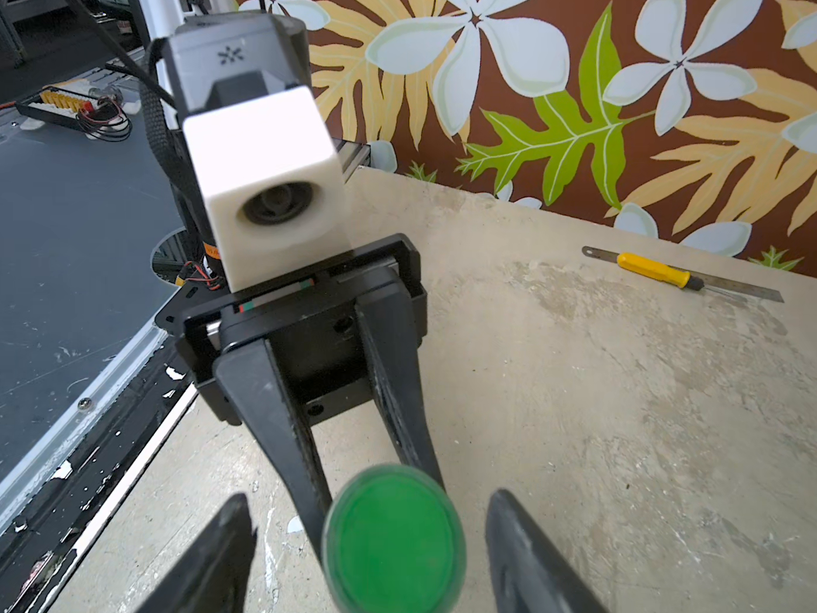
- how much to move the arm left or right and up or down so it lines up with the green lid
- right 0.2 inches / down 0.1 inches
